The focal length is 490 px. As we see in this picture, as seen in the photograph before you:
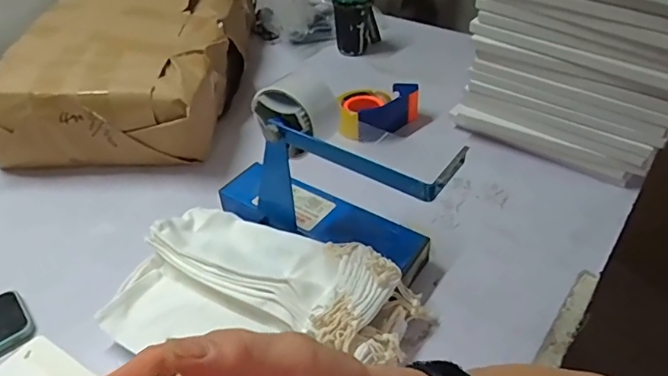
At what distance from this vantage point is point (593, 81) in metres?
0.668

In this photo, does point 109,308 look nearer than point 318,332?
No

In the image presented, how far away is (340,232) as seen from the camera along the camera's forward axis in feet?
1.975

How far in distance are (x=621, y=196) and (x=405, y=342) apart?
1.313ft

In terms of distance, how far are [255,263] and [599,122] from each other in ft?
1.687

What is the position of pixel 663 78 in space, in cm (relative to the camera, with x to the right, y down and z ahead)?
(40.5, -13.4, 60.3)

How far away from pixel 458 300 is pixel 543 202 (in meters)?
0.233

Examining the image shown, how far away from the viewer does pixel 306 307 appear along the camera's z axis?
1.684 feet

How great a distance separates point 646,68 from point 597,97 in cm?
7.7

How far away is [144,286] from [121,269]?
196 millimetres

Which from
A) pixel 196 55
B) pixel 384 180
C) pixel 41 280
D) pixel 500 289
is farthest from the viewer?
pixel 196 55

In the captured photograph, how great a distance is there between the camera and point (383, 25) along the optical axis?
4.140 ft

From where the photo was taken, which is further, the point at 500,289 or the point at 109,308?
the point at 500,289

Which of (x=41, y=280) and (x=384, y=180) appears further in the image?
(x=41, y=280)

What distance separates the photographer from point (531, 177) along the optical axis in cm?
75.2

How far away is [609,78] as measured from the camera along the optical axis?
0.649 metres

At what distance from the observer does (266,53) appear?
114.4 cm

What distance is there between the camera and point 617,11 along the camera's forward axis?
1.924 feet

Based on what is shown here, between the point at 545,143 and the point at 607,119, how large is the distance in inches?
3.77

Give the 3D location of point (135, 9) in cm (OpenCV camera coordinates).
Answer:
(-36.6, -32.8, 89.3)

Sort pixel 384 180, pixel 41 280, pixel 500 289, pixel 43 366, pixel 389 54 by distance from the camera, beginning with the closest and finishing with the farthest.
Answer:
pixel 384 180 < pixel 43 366 < pixel 500 289 < pixel 41 280 < pixel 389 54

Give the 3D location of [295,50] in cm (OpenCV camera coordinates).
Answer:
(-9.1, -32.3, 114.6)

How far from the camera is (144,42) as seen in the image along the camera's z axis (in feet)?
2.648
